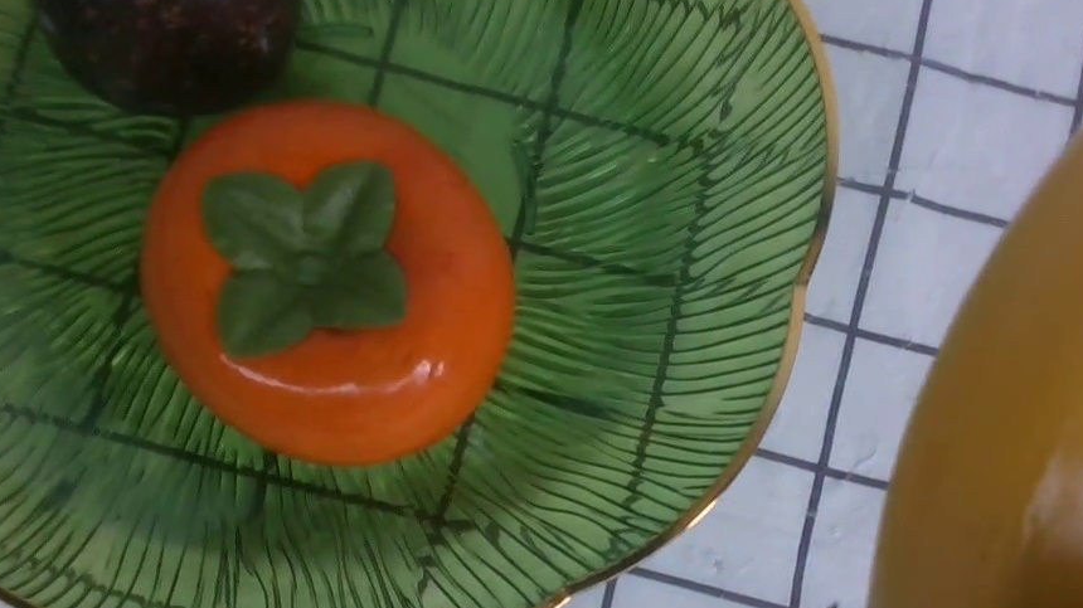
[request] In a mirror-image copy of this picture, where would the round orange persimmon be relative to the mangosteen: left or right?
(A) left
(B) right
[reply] (A) left
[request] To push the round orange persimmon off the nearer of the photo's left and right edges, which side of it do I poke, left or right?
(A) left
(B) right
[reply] (B) right
